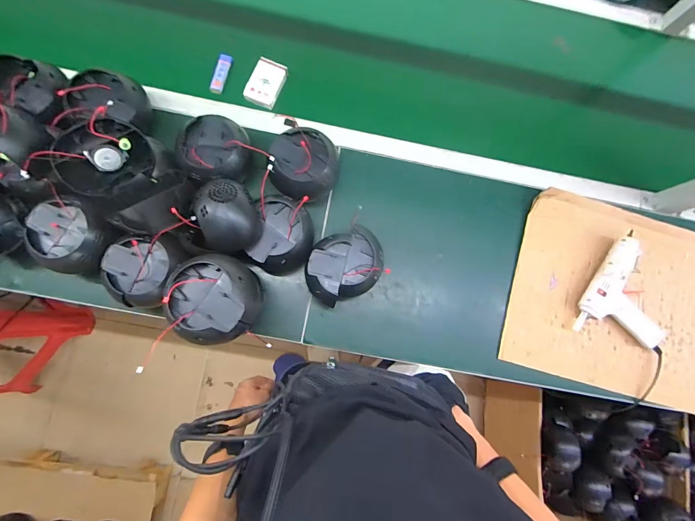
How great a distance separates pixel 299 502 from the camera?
10.92 inches

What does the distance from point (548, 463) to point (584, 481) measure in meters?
0.168

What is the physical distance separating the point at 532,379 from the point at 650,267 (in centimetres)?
34.2

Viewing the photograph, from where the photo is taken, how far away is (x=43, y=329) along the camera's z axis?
1.113 metres

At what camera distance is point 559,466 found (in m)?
1.028

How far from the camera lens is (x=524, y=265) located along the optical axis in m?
0.702

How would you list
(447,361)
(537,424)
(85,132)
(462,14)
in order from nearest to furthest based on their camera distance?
1. (85,132)
2. (447,361)
3. (462,14)
4. (537,424)

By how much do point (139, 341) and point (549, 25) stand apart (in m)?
1.660

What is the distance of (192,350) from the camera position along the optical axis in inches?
51.81

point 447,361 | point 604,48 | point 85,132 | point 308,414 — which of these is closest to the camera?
point 308,414

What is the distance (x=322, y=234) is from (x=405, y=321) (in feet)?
0.769

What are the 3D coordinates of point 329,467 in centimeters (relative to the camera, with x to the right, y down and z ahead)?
(-1.6, 18.8, 31.6)

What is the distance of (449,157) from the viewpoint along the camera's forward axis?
76.4 cm

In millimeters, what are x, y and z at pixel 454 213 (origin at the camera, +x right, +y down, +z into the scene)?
(214, -94, 703)

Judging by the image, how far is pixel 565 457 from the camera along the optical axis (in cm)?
102.4

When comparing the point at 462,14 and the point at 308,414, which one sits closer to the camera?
the point at 308,414

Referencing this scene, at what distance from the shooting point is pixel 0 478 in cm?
110.6

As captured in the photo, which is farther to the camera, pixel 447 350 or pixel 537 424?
pixel 537 424

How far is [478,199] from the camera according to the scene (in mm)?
708

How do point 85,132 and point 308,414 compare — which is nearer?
point 308,414

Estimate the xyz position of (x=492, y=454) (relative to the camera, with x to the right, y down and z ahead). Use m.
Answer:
(0.197, 0.262, 0.473)

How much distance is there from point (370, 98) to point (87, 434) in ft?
5.169

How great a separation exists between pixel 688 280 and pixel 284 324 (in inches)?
31.73
